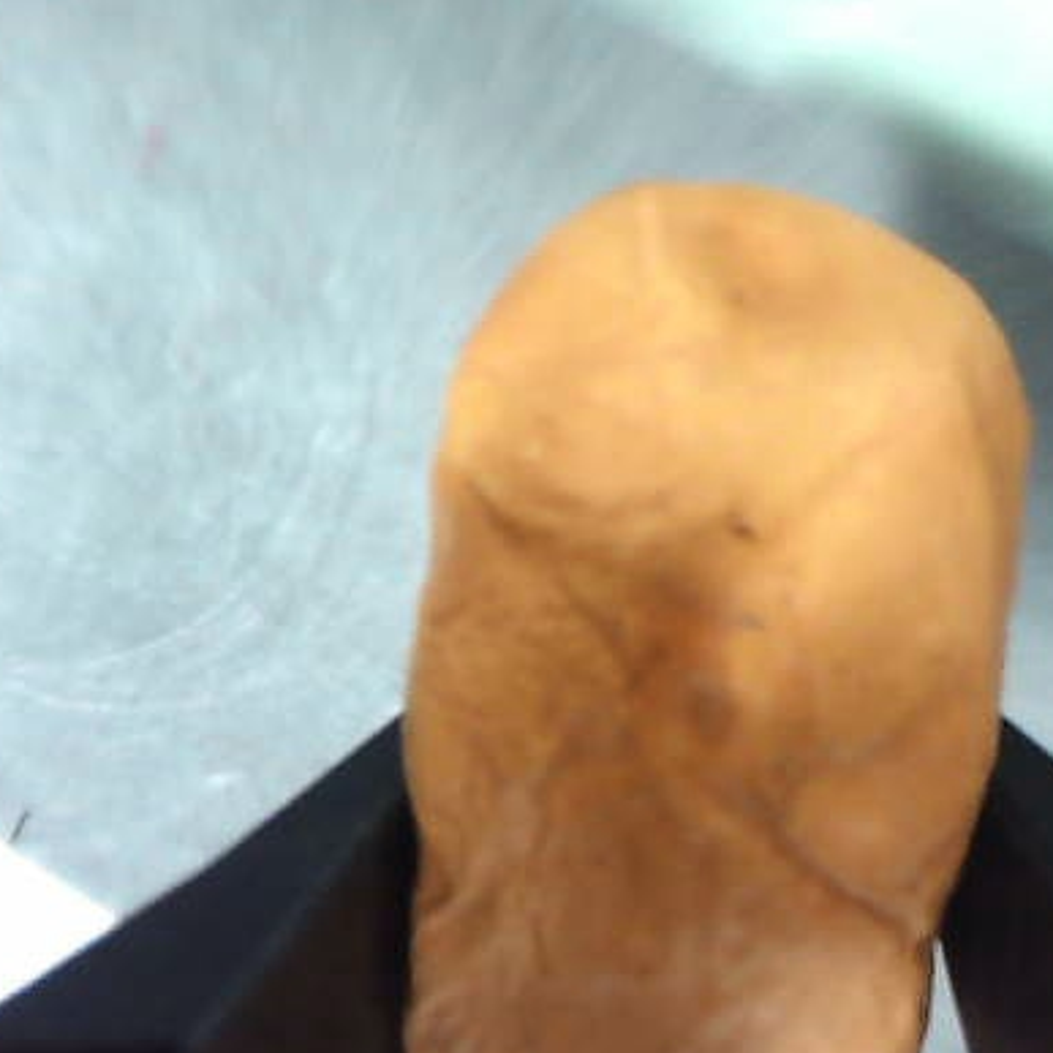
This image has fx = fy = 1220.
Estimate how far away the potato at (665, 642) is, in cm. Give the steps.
Real size ≈ 4.6 cm
Opposite edges: (421, 616), (1003, 679)
Apparent size = √((1003 - 421)² + (679 - 616)²) = 585 px
Depth = focal length · real size / apparent size = 1220 · 4.6 / 585 = 9.6 cm
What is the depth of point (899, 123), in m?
0.19
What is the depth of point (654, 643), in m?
0.09
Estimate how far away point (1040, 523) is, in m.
0.19
